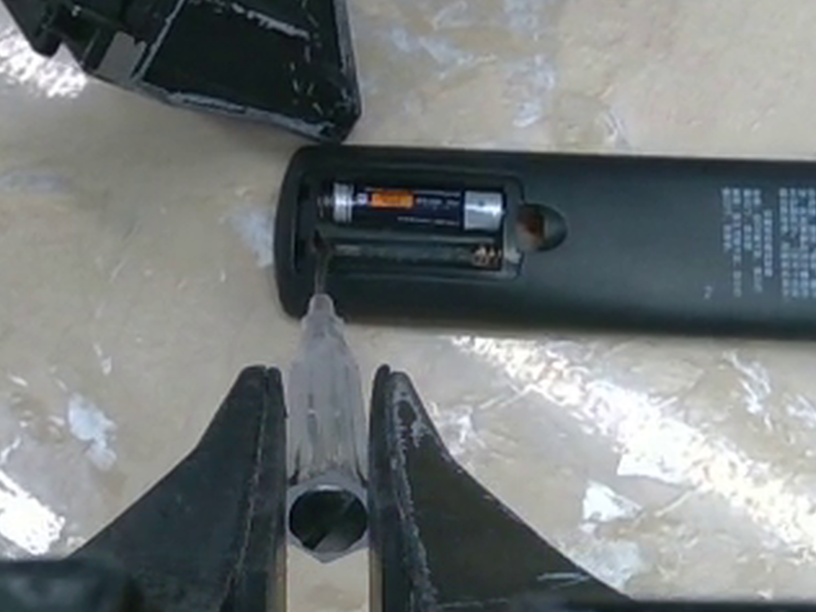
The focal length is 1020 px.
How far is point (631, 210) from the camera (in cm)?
25.7
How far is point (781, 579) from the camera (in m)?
0.25
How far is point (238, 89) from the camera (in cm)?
23.9
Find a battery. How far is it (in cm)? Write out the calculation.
Location: (347, 205)
Edge pixels: (323, 202), (504, 213)
Apparent span = sqrt((504 - 323)^2 + (213 - 202)^2) = 181 px
Real span ≈ 4.5 cm
Depth = focal length * real span / apparent span = 1020 * 4.5 / 181 = 25.4 cm
